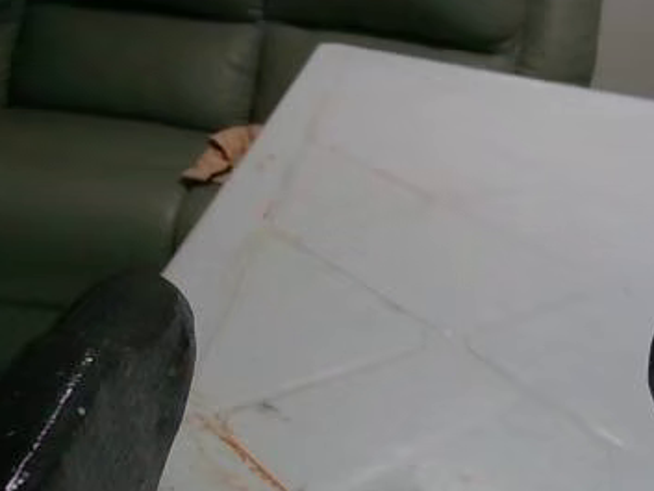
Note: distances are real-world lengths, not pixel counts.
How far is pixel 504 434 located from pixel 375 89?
0.537 m

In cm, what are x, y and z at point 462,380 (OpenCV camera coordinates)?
(5.6, 5.6, 30.6)

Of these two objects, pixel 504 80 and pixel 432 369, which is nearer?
pixel 432 369

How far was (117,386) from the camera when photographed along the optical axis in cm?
7.6

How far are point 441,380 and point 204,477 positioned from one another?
0.107m

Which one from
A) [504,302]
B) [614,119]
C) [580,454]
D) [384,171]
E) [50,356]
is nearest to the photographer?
[50,356]

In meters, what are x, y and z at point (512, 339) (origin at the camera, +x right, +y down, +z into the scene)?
(0.084, 0.043, 0.337)

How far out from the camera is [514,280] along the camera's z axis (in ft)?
1.272

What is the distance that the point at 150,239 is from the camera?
1032 mm

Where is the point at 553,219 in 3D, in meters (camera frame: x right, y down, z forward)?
(0.142, -0.016, 0.465)

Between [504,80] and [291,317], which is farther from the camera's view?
[504,80]

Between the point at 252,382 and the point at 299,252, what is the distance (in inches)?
4.37

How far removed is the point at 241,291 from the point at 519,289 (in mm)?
140

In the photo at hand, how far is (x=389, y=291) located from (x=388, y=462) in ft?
0.385

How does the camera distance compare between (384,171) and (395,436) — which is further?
(384,171)

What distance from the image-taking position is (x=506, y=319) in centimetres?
35.3

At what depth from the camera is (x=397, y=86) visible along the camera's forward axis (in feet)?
2.618

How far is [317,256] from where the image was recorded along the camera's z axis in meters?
0.388

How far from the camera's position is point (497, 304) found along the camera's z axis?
364mm

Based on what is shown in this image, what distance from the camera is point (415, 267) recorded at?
389 millimetres

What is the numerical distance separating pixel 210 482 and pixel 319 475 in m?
0.036

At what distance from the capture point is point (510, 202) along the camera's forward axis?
0.482 meters

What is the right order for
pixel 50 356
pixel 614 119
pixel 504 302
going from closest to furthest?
pixel 50 356
pixel 504 302
pixel 614 119
